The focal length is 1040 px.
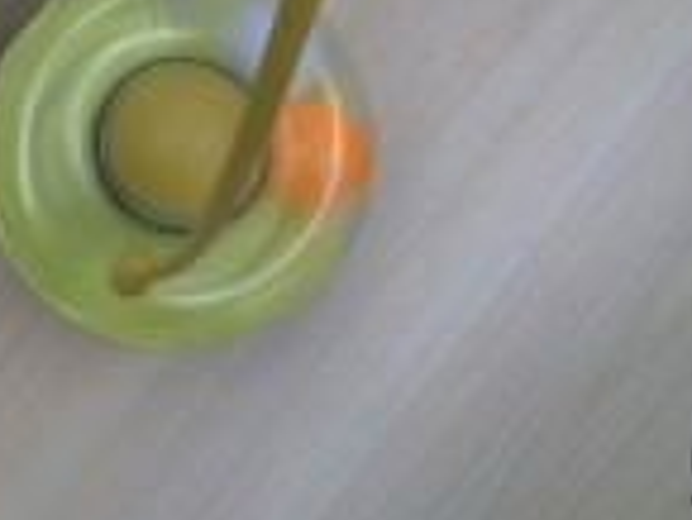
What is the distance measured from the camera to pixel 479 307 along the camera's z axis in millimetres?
298

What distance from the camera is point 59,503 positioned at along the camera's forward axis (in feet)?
0.866

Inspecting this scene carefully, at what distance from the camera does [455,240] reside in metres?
0.296

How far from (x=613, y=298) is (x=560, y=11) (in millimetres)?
80

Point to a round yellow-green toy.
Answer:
[174,155]

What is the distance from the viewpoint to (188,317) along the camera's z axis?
0.228 m

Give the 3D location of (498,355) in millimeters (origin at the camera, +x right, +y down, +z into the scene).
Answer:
(39, 26, 300)

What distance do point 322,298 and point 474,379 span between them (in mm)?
47

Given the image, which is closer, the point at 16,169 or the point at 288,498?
the point at 16,169

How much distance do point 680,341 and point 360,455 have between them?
95 millimetres

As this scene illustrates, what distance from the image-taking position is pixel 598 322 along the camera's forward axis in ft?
1.010

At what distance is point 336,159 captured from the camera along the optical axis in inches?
9.18

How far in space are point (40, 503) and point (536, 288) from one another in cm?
14.6

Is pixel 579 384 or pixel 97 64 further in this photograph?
pixel 579 384

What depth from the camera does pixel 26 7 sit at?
262 mm

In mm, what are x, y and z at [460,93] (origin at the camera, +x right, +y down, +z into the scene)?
(29, -46, 297)

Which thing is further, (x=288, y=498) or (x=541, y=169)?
(x=541, y=169)

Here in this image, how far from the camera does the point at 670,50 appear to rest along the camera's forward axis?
1.034 ft
